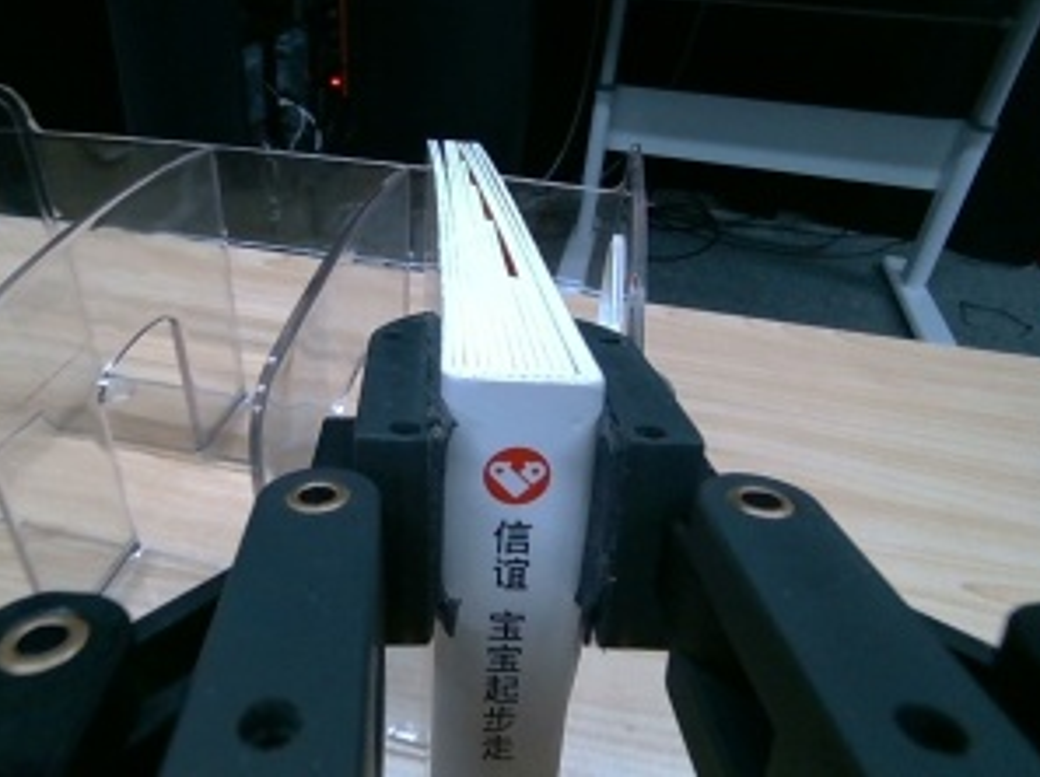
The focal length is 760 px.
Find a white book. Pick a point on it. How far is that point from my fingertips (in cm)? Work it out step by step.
Where the fingertips would meet: at (493, 401), depth ~ 11.2 cm
White book: at (520, 369), depth ~ 8.2 cm
Ahead = object depth - fingertip depth = 8.2 - 11.2 = -3.0 cm
Right of the fingertips ~ 0.1 cm
Down from the fingertips ~ -0.5 cm
Distance = sqrt(ahead**2 + right**2 + down**2) = sqrt((-3.0)**2 + 0.1**2 + (-0.5)**2) = 3.0 cm
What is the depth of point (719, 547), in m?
0.067
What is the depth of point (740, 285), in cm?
169.4
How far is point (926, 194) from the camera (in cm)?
176.3
